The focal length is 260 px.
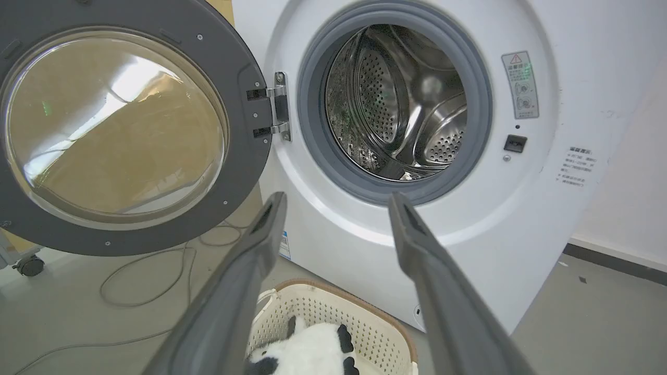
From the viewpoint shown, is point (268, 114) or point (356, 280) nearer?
point (268, 114)

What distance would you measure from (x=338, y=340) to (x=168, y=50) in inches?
22.03

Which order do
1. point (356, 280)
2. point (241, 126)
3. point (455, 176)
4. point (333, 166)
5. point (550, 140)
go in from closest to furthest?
point (550, 140) → point (455, 176) → point (241, 126) → point (333, 166) → point (356, 280)

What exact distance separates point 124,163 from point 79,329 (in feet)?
1.798

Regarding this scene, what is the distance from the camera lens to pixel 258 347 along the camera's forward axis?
49.1 cm

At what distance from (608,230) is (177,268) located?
4.245ft

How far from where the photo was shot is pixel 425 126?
0.765 m

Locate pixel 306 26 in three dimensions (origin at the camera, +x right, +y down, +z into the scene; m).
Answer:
(-0.046, -0.274, 0.432)

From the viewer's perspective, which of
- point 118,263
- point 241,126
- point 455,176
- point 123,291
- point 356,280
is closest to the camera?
point 455,176

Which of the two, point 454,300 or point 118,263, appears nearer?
point 454,300

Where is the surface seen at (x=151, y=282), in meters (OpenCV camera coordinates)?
(-0.533, 0.284, 0.731)

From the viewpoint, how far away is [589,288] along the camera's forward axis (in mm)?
687

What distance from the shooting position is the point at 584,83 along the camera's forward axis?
10.13 inches

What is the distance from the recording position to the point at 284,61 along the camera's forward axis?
0.483 m

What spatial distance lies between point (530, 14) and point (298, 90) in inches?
14.25

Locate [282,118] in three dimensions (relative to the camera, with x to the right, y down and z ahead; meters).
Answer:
(-0.106, -0.142, 0.537)

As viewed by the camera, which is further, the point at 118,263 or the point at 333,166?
the point at 118,263

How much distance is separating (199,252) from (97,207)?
0.511 meters

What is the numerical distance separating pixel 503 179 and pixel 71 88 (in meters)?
0.601

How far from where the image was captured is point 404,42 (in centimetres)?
68.4

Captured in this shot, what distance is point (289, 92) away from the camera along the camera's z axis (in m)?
0.508

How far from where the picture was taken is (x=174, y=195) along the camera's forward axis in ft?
1.413

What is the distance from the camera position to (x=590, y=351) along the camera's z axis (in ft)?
1.780
